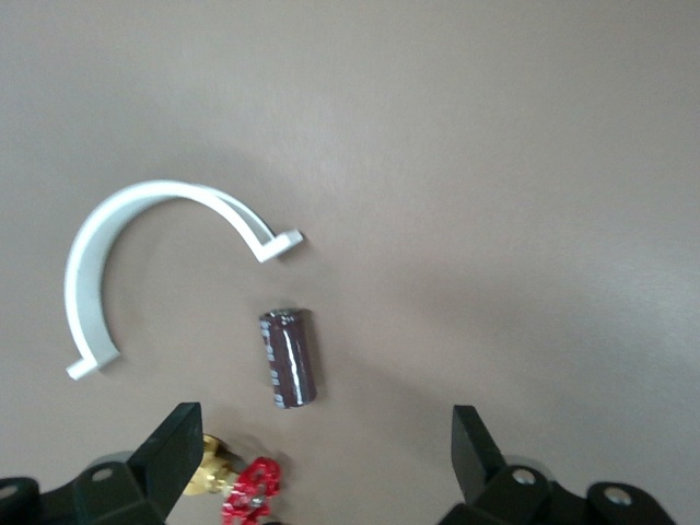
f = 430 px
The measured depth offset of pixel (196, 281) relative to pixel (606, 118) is 5.8 centimetres.
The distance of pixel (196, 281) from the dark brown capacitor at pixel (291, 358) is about 9.3 centimetres.
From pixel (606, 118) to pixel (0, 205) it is 43.7 centimetres.
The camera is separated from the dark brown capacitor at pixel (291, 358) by 28.0 centimetres.
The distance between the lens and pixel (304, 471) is 30.8 centimetres.
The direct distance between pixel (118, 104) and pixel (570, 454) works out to 39.4 centimetres.
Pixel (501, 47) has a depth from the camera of 25.6 centimetres.
